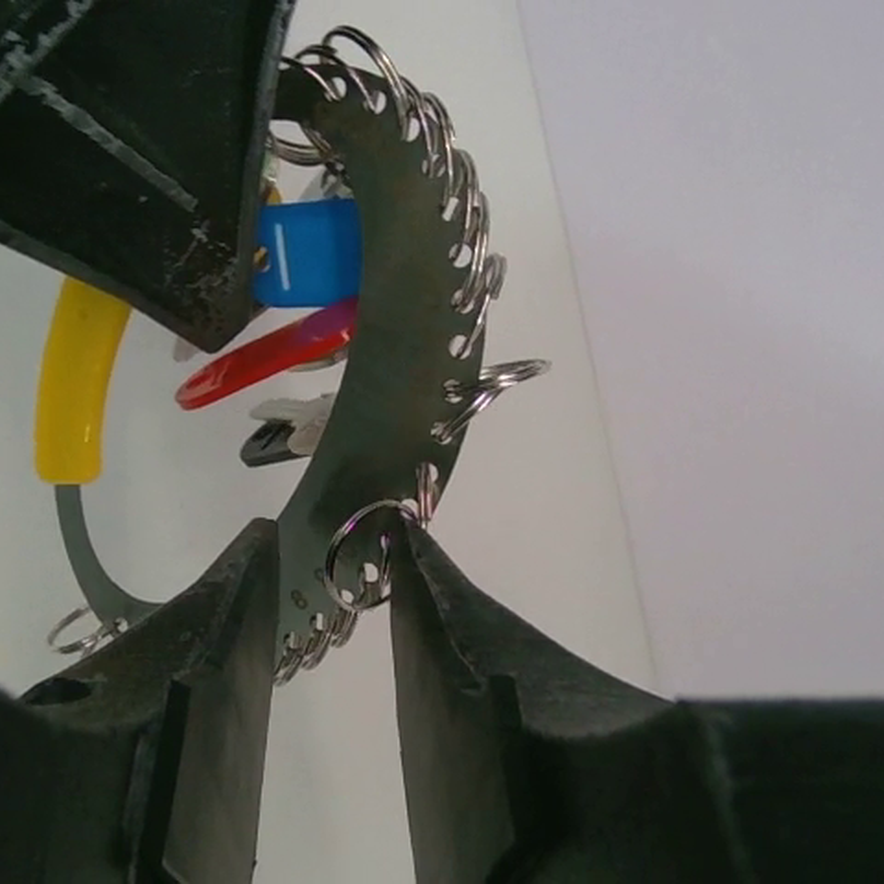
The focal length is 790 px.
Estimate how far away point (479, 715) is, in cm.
6.5
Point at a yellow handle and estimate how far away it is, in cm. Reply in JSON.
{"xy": [89, 312], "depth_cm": 15.5}
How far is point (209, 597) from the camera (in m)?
0.101
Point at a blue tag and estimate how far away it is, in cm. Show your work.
Position in the image: (310, 231)
Edges: (307, 201), (307, 306)
Apparent span = 306 − 201 = 105 px
True span ≈ 2.1 cm
Depth = focal length × true span / apparent span = 790 × 2.1 / 105 = 15.8 cm
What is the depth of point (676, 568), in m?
0.658
